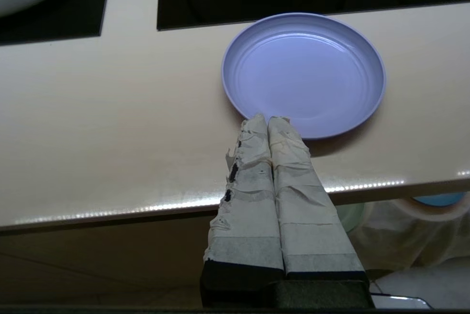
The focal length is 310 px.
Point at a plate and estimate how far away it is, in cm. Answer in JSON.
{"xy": [302, 70], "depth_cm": 40.1}
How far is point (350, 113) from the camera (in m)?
0.361
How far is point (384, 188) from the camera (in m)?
0.333
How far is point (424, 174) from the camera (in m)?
0.337
